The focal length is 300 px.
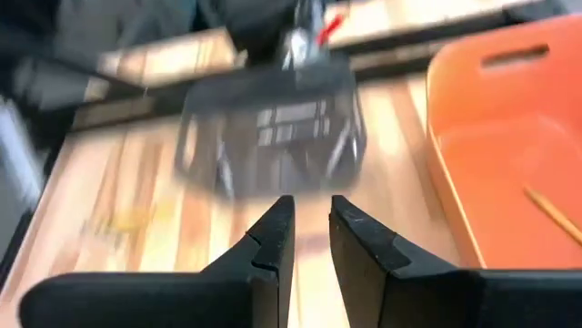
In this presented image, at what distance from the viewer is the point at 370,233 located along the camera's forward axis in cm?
7.6

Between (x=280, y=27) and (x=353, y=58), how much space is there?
0.418 ft

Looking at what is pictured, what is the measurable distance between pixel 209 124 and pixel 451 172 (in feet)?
1.026

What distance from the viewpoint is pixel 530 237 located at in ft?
0.874

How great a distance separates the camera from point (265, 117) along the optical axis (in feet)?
1.320

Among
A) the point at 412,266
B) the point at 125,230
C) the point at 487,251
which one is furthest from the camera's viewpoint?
the point at 125,230

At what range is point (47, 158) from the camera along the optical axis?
0.459 meters

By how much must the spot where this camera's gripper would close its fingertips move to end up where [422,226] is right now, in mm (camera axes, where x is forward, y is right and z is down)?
(186, 123, 44)

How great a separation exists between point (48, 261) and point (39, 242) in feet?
0.117

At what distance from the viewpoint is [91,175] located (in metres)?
0.424

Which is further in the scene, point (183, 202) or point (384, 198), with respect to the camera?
point (183, 202)

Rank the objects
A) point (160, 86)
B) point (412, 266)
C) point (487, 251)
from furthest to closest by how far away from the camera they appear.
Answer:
1. point (160, 86)
2. point (487, 251)
3. point (412, 266)

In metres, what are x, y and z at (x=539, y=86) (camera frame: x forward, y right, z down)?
(0.290, 0.249, -0.077)

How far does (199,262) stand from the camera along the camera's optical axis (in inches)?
12.79

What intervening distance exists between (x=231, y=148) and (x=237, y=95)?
2.79 inches

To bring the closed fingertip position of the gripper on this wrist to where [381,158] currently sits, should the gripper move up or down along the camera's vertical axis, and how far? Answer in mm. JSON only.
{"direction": "up", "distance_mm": 25}

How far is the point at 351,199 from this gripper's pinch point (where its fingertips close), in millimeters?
224

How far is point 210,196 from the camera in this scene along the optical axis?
1.193 ft

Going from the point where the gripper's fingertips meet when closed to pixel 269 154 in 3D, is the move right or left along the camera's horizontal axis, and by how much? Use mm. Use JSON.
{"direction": "left", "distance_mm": 35}

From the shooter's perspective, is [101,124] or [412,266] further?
[101,124]

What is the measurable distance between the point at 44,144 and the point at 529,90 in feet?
2.143

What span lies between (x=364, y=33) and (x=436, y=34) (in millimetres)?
102

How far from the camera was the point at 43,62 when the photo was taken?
0.344 metres

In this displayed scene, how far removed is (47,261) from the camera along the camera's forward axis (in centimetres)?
36.6

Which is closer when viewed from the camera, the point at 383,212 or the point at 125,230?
the point at 383,212

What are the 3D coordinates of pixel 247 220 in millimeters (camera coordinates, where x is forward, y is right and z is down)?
(338, -47, 64)

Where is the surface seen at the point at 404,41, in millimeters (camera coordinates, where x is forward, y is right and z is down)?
(417, 163, -173)
